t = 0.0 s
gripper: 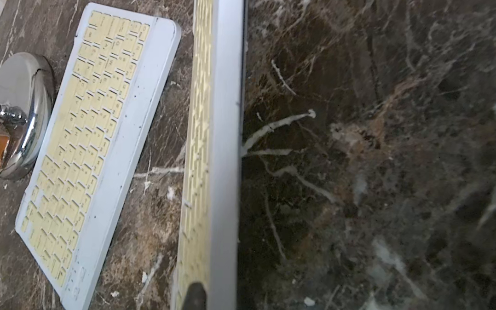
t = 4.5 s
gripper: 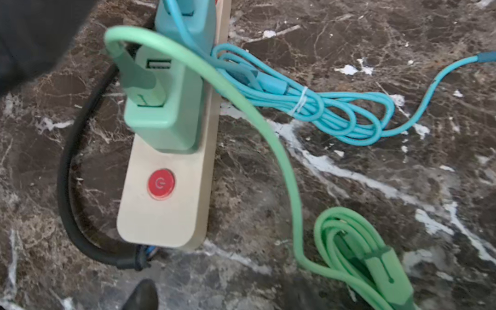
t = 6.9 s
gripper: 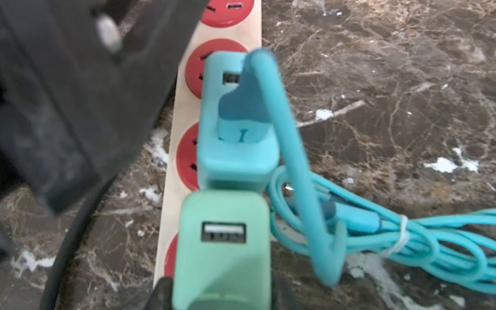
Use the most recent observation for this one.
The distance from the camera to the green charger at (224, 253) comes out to 83 millimetres.
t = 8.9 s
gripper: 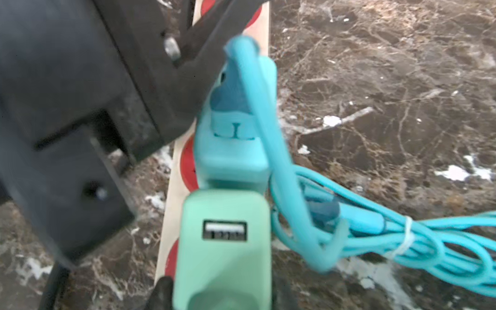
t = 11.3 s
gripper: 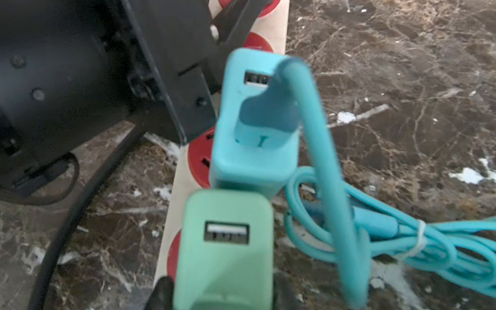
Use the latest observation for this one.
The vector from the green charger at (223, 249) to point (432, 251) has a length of 106 millimetres.
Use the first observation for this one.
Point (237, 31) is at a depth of 77 millimetres.
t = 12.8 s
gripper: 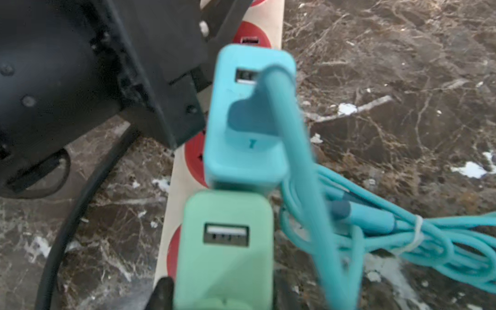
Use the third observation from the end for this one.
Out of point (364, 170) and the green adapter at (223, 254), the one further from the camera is point (364, 170).
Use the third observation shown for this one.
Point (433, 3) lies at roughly 200 millimetres from the camera.
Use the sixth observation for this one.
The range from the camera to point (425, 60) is 175 millimetres.
